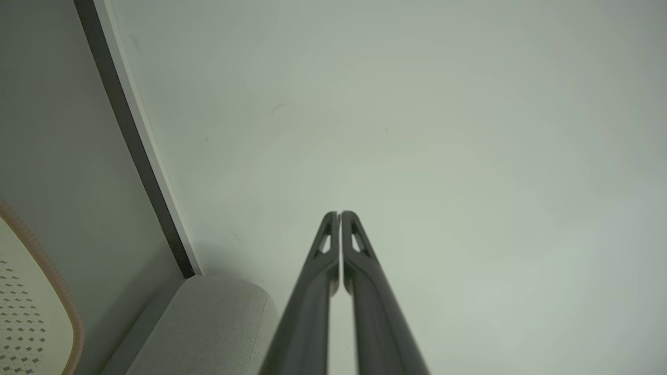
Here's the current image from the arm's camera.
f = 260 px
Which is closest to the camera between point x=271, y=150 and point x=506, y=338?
point x=271, y=150
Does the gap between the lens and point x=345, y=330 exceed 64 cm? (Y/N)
Y
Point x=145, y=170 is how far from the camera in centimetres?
63.1
